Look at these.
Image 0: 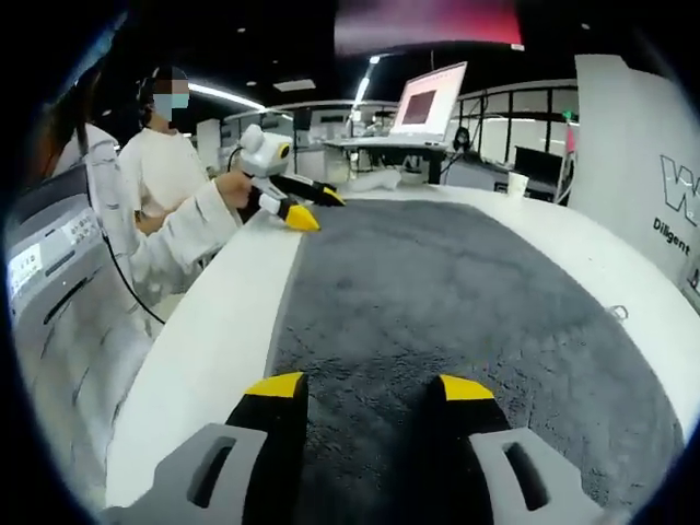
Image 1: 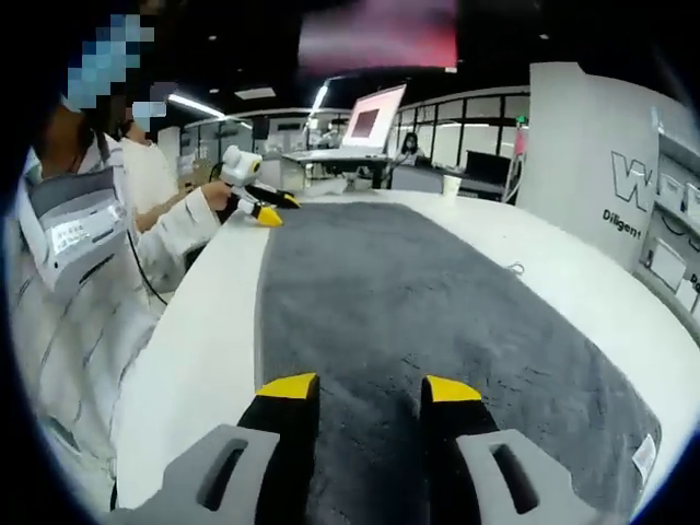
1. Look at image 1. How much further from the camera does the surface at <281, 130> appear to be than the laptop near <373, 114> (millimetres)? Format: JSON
{"estimate_mm": 4773}
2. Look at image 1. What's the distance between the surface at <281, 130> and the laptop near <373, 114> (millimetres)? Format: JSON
{"estimate_mm": 6359}
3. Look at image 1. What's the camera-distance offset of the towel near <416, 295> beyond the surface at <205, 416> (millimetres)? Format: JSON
{"estimate_mm": 135}
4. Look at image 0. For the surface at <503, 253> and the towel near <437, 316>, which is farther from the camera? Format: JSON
{"estimate": "surface at <503, 253>"}
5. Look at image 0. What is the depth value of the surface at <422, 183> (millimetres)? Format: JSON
{"estimate_mm": 658}
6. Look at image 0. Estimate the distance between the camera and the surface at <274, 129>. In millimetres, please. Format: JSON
{"estimate_mm": 5183}
